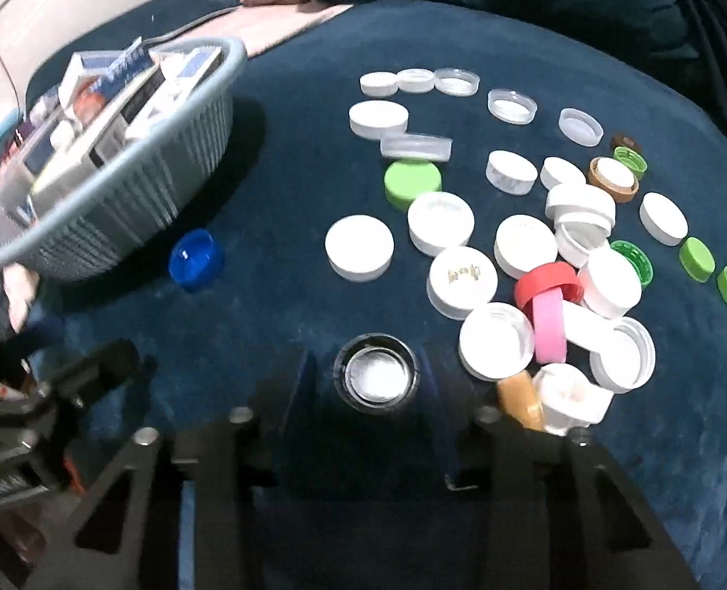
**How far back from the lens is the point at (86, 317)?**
Approximately 15 cm.

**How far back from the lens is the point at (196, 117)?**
Approximately 13 cm.

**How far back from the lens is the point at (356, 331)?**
Approximately 13 cm.

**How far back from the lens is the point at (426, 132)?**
Approximately 20 cm.

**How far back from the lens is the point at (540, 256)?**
Approximately 13 cm.

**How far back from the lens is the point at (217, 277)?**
Approximately 15 cm.

